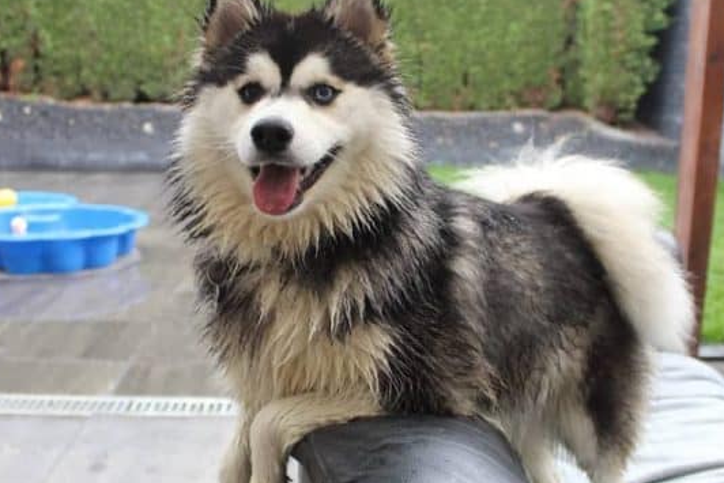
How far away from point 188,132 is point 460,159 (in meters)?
7.81

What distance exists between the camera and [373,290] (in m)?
1.58

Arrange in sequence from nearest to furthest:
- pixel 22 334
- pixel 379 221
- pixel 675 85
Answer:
1. pixel 379 221
2. pixel 22 334
3. pixel 675 85

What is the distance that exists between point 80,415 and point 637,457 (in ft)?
6.48

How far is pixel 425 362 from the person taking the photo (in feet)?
5.18

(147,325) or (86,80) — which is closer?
(147,325)

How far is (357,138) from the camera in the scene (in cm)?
161

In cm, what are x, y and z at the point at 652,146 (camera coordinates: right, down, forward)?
(303, -99, 893)

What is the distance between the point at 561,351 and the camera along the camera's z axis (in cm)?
184

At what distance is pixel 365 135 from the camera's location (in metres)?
1.62

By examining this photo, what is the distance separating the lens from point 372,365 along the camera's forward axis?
1554 millimetres

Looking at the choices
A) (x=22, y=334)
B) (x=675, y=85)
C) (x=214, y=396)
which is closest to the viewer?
(x=214, y=396)

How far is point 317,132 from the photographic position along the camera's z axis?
5.01ft

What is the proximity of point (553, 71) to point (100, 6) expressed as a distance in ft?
16.7

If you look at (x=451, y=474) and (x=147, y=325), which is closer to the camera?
(x=451, y=474)

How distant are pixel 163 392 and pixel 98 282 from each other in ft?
6.02

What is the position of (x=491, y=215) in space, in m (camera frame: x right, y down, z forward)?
(0.28, -0.05, 1.83)

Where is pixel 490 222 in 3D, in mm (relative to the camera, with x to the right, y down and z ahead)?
(272, -40, 1808)

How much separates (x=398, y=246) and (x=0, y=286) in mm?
3899

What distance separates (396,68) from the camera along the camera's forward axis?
69.1 inches

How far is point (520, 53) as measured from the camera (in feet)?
31.5

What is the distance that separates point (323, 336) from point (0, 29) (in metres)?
9.15

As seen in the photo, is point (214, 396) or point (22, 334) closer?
point (214, 396)
